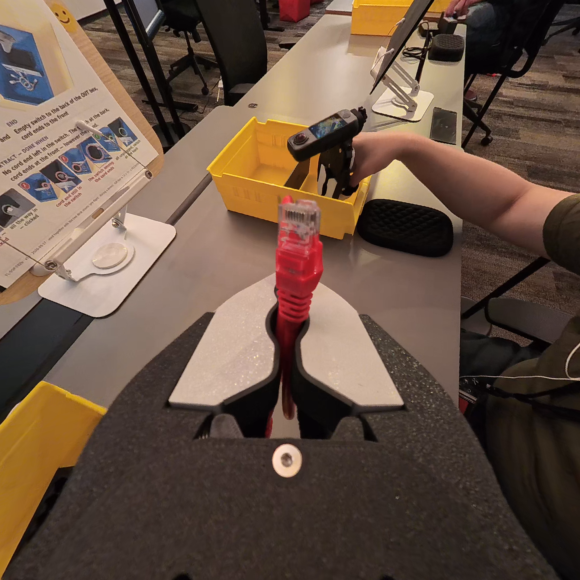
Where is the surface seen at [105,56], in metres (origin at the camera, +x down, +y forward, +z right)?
(-2.858, 2.985, -2.266)

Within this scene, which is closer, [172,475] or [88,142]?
[172,475]

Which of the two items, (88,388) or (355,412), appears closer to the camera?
(355,412)

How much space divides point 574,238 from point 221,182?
56.3 cm

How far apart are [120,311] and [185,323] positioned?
0.120 m

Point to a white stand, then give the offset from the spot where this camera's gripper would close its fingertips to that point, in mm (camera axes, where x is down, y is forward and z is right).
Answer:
[103,270], offset (-28, 309, -346)

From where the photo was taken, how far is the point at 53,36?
0.951 feet

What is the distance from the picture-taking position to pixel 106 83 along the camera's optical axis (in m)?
0.342

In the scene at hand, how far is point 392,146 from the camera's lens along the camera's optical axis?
0.406 m

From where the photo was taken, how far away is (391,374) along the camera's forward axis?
0.072m

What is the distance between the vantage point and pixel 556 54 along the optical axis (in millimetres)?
2705

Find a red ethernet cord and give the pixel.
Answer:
(296,273)

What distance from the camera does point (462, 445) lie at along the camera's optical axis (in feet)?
0.184

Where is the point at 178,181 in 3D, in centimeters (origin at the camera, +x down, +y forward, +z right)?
(-26.7, 59.9, -27.3)

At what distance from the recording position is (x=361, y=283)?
1.454ft

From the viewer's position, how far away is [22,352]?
0.382m

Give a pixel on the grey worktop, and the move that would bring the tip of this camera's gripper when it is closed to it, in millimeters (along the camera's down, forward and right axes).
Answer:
(219, 260), offset (-49, 329, -136)

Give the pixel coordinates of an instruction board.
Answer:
(62, 141)

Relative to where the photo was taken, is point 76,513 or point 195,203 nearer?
point 76,513

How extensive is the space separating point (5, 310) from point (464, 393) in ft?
2.767
